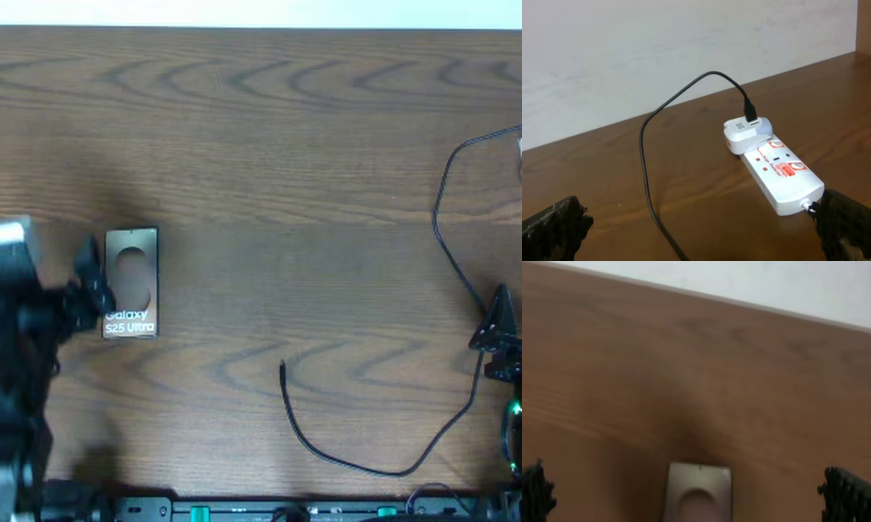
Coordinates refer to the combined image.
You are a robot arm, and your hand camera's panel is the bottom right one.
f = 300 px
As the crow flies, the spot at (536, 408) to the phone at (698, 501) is 0.233 metres.
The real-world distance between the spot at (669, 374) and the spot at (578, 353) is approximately 0.142 metres.
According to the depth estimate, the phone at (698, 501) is 0.338 metres from the camera.
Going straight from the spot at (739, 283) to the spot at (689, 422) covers 0.306 metres.
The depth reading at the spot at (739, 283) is 0.555 metres.
